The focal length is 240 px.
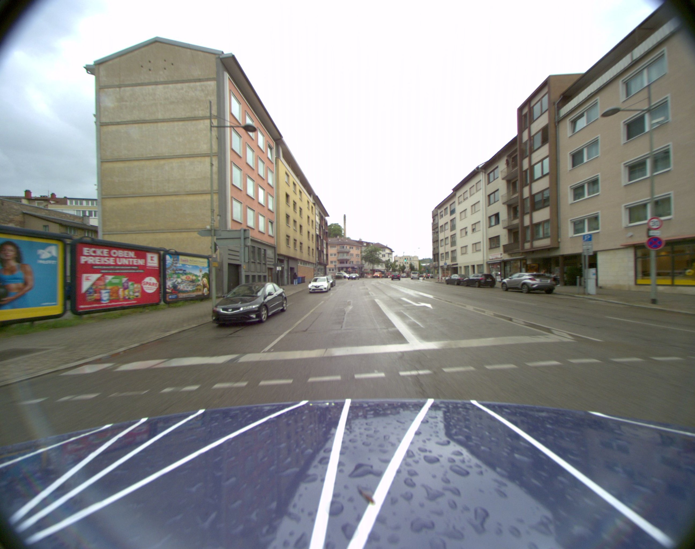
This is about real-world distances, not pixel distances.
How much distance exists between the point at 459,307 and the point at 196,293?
49.2 feet

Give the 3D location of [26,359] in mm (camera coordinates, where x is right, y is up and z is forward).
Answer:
(-7391, -1877, 5598)

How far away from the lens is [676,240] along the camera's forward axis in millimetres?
13532

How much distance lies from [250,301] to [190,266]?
8.35 m

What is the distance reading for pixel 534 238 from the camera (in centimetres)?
2429

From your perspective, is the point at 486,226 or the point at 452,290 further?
the point at 486,226

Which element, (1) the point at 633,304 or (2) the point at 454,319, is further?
(1) the point at 633,304

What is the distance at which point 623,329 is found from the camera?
21.9 ft

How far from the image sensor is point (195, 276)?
15009mm

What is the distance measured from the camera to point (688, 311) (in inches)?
372

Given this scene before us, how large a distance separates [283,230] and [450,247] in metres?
32.1

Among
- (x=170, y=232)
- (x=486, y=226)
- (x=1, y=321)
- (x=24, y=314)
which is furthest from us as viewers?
(x=486, y=226)

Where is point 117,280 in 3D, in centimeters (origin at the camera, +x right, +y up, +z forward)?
(-978, -14, 1031)

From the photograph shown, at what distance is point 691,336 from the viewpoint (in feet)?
19.3

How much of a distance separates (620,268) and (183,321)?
26553mm

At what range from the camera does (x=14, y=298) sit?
24.0 ft

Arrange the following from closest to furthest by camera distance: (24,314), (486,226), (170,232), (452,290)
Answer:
1. (24,314)
2. (170,232)
3. (452,290)
4. (486,226)

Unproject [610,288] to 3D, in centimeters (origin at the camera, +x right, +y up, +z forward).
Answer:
(1877, -78, 1752)

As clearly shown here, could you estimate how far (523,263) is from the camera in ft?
88.3

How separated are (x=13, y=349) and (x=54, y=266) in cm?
325

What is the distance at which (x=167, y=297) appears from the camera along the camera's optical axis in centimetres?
1293

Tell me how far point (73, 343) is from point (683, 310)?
70.4 feet

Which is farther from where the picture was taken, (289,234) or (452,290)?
(289,234)
